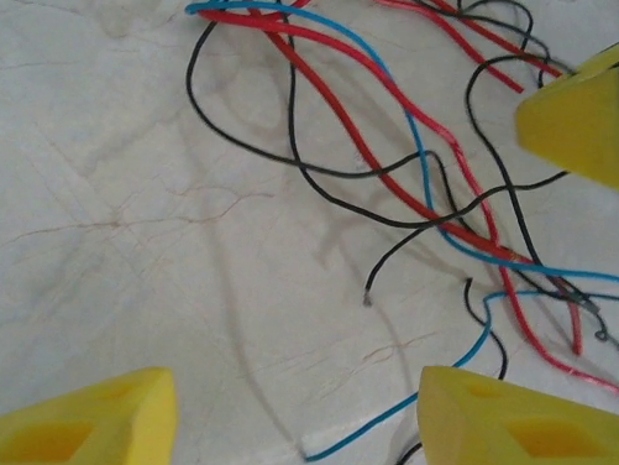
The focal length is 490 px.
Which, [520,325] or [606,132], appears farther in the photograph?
[520,325]

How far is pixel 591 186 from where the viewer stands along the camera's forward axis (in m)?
0.231

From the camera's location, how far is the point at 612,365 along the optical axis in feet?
0.732

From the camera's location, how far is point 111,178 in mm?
144

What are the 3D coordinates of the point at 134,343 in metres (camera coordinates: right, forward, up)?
(-0.052, 0.143, -0.033)

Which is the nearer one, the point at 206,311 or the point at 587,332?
the point at 206,311

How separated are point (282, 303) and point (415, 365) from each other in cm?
5.7

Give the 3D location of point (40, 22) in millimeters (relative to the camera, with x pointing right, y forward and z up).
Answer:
(-81, 140, 63)

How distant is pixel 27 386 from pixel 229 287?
6.2 centimetres

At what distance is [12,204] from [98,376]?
54 millimetres

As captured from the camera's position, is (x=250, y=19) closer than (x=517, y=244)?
Yes

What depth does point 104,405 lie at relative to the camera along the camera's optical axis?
7.5 centimetres

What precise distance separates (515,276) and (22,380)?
0.182 meters

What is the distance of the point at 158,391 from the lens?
84 mm

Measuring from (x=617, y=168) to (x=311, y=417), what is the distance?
11.9 centimetres

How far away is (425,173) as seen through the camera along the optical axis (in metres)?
0.190

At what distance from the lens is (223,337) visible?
0.505ft

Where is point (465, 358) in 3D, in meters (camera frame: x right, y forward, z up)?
(0.059, 0.190, -0.048)

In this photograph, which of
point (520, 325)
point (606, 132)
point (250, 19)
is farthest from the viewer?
point (520, 325)

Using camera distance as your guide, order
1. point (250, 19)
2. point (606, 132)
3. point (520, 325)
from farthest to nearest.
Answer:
point (520, 325)
point (250, 19)
point (606, 132)

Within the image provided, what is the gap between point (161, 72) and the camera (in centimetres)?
15.3

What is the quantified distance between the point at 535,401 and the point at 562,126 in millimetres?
99

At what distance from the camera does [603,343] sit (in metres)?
0.223
